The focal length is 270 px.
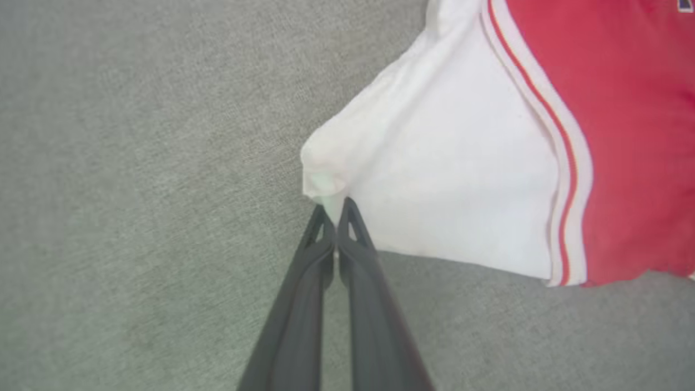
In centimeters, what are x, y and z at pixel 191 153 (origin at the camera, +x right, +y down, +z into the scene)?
(-7.8, -2.1, 13.4)

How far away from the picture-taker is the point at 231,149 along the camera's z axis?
0.134 m

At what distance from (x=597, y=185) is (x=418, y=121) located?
0.092 meters

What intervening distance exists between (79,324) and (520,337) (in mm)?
215

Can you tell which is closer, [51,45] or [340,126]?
[340,126]

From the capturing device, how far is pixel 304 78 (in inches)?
5.41

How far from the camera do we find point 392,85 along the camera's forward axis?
13.1 cm

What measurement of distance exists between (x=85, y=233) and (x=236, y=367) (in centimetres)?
10.1

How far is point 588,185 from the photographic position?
0.419 ft

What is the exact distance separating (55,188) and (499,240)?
228 millimetres

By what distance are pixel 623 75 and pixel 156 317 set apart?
262mm

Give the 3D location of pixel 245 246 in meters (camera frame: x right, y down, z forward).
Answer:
(-0.049, 0.024, 0.129)

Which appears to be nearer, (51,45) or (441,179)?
(441,179)

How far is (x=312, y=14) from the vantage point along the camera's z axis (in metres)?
0.142

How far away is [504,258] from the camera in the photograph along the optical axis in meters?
0.129

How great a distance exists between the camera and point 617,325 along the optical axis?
5.16 inches

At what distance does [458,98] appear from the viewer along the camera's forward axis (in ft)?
0.435

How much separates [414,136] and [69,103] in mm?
189

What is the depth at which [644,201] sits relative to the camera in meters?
0.125

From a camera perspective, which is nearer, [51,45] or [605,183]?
[605,183]

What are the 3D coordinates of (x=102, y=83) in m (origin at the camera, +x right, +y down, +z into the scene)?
(-0.136, -0.062, 0.142)
